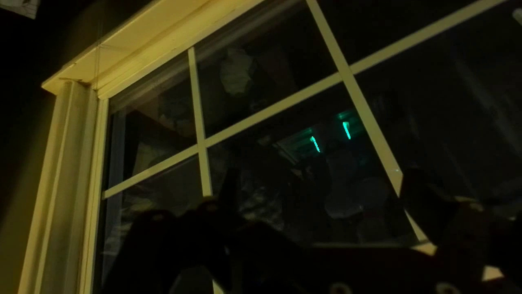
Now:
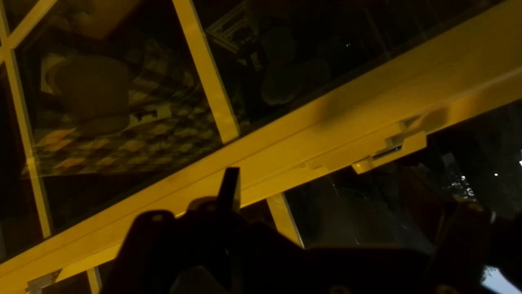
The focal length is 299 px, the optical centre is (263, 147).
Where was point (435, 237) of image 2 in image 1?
on the gripper
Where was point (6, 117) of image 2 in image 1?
[185, 197]
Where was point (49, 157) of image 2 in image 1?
hidden
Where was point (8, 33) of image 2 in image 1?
[204, 137]
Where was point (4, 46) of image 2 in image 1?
[199, 145]
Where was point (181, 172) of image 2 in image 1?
hidden
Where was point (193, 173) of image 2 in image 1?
hidden
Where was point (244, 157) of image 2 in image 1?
hidden
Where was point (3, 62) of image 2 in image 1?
[195, 156]
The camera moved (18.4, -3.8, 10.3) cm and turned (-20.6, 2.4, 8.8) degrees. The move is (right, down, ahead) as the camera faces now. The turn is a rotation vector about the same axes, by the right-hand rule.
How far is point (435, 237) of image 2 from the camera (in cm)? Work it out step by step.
Match in image 1: it moves with the camera, so can't triangulate
Estimated depth ≈ 12.9 cm
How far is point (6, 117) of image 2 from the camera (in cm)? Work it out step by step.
Match in image 1: (185, 197)
Lens distortion: small
Without the rotation = (185, 197) rotated by (20.6, -2.4, -8.8) degrees = (172, 101)
Disparity in x = 172 - 6 = 166 px
Pixels from centre = 172 - 263 = -91 px
Depth = (focal length · move right - pixels from centre · move ahead) / disparity = (299 · 18.4 - (-91) · 10.3) / 166 = (5501.6 - (-937.3)) / 166 = 6438.9 / 166 = 38.8 cm
